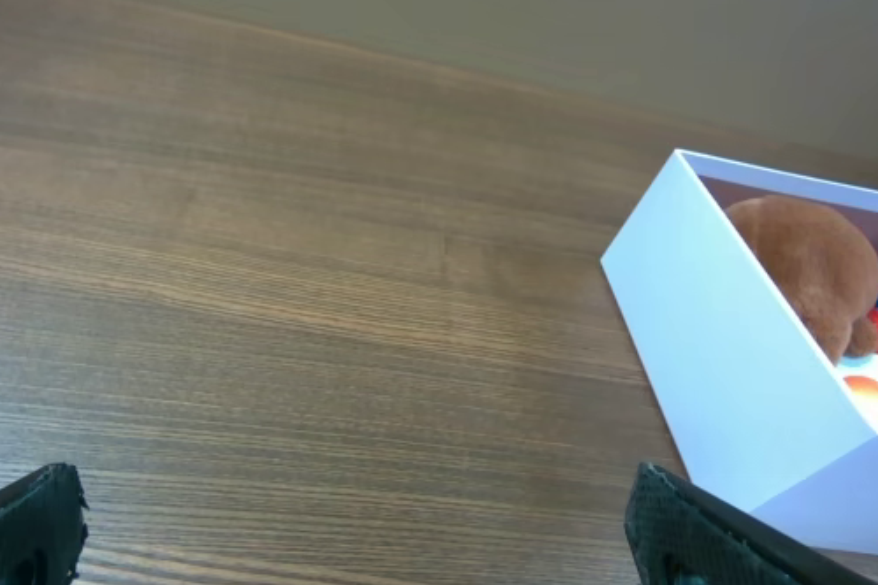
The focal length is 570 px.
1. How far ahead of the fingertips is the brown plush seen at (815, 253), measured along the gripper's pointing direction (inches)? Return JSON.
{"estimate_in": 8.0}
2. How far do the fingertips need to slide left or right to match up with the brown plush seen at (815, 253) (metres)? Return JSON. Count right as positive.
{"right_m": 0.240}
